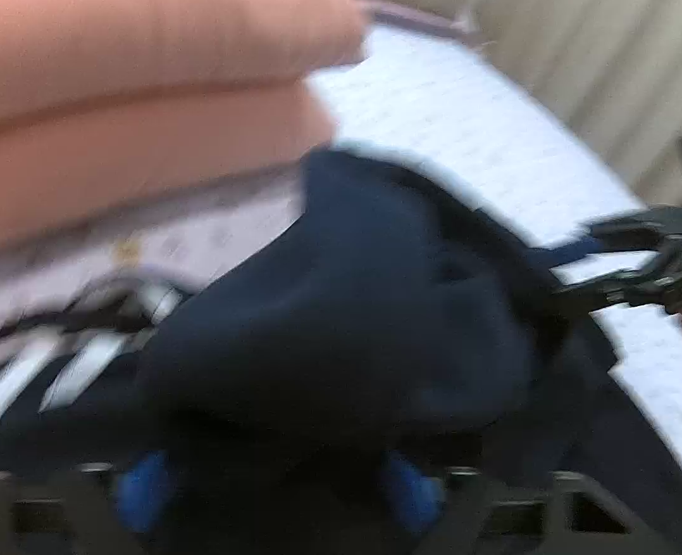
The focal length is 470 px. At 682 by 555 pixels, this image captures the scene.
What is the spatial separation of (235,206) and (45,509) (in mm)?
260

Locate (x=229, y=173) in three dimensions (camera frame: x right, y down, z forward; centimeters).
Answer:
(-7.9, -7.5, 32.4)

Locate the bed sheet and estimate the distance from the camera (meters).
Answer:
[470,118], 0.777 meters

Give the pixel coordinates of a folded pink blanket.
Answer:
(40, 73)

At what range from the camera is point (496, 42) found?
173.2 cm

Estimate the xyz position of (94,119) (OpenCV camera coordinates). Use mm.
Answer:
(-139, -95, 233)

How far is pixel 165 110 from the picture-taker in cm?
26.8

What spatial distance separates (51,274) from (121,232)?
0.05 metres

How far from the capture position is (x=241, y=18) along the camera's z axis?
252 mm

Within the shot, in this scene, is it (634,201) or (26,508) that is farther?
(634,201)

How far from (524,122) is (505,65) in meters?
0.98

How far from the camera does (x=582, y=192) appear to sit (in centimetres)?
81.6

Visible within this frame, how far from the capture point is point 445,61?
41.32 inches

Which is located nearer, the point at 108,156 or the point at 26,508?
the point at 26,508

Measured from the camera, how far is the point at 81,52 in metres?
0.20

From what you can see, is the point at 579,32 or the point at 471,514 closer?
the point at 471,514

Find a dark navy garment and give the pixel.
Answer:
[343, 339]

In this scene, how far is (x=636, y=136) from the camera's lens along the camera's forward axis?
1445mm

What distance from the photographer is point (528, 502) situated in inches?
3.06

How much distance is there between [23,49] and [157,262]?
0.14 meters
